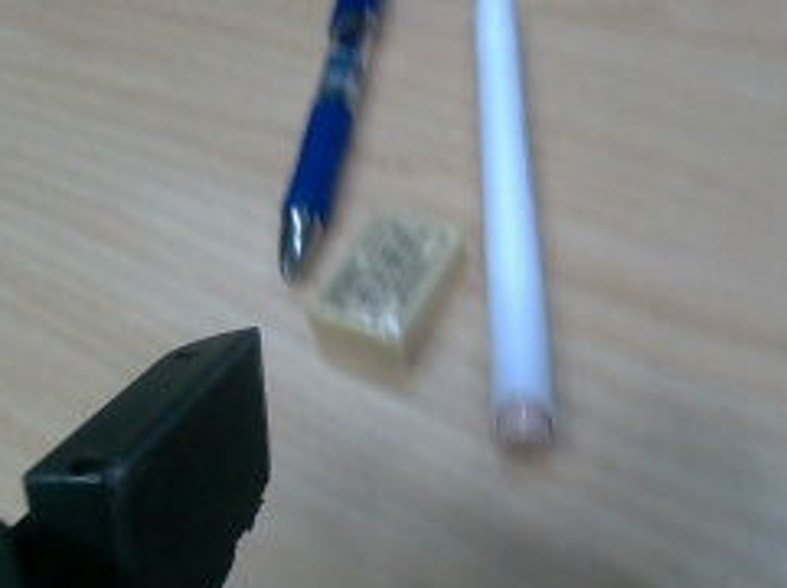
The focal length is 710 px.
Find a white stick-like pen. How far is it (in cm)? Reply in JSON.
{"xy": [514, 207], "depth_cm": 16.7}
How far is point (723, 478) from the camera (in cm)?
13.9
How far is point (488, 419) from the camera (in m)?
0.147
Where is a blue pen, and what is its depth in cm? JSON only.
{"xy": [337, 102], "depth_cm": 18.7}
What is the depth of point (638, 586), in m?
0.129
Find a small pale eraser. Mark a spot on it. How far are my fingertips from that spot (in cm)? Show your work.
Where the fingertips would meet: at (527, 393), depth: about 11.2 cm
Small pale eraser: at (386, 279), depth: about 15.4 cm
Ahead = object depth - fingertip depth = 15.4 - 11.2 = 4.2 cm
Right of the fingertips: about -2.7 cm
Down from the fingertips: about -2.2 cm
Total distance = sqrt(ahead^2 + right^2 + down^2) = sqrt(4.2^2 + (-2.7)^2 + (-2.2)^2) = 5.5 cm
